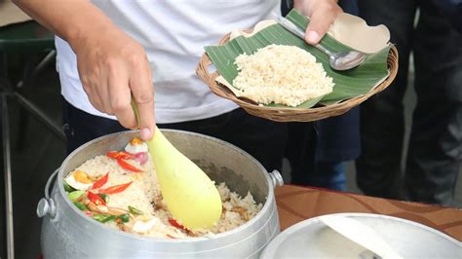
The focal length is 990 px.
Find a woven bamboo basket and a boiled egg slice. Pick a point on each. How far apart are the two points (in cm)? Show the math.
Woven bamboo basket: pixel (288, 110), depth: about 135.3 cm
Boiled egg slice: pixel (79, 180), depth: about 126.9 cm
Gap in the image plane: about 28.8 cm
Depth gap = 135.3 - 126.9 = 8.4 cm
Straight-line distance = sqrt(gap in the image plane^2 + depth gap^2) = sqrt(28.8^2 + 8.4^2) = 30.0 cm
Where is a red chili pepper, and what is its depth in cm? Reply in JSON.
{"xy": [115, 189], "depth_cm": 129.1}
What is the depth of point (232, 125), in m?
1.68
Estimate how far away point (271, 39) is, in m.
1.59
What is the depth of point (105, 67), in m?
1.25
